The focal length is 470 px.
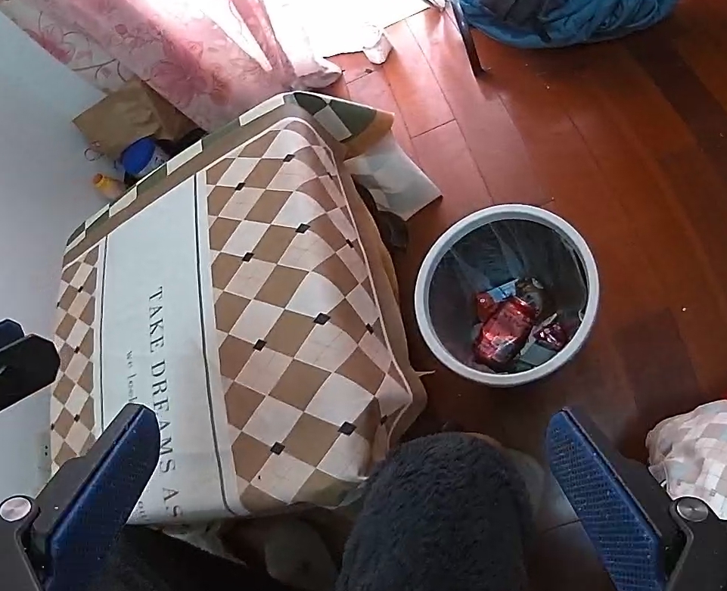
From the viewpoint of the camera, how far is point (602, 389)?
72.5 cm

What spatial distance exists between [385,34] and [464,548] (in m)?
1.369

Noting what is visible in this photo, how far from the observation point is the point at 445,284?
690 mm

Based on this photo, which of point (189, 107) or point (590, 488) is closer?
point (590, 488)

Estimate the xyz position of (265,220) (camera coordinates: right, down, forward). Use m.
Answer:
(-0.123, -0.094, 0.574)

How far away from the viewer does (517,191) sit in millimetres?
917

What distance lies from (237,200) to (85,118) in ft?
3.396

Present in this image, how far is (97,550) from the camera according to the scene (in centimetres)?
7.5

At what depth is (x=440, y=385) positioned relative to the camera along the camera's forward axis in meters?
0.849

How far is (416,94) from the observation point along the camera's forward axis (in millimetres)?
1124

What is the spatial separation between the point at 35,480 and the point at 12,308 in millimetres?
418

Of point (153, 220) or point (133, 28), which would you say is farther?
point (133, 28)

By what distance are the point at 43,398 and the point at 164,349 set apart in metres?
0.635

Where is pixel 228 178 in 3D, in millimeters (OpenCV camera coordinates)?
(-193, -167, 635)

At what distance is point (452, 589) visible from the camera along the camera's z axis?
282mm

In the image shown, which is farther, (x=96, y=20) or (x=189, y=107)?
(x=189, y=107)

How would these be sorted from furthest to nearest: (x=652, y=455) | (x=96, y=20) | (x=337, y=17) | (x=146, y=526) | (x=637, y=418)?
(x=337, y=17)
(x=96, y=20)
(x=637, y=418)
(x=146, y=526)
(x=652, y=455)

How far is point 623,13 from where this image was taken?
79.2 centimetres

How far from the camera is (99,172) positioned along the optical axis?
131.2cm

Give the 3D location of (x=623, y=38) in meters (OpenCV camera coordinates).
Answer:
(0.662, -0.634, 0.907)

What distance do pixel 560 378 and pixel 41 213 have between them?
1329 mm

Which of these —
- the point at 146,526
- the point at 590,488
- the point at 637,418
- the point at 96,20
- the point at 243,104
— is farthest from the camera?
the point at 243,104

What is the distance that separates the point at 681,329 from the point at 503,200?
0.446m
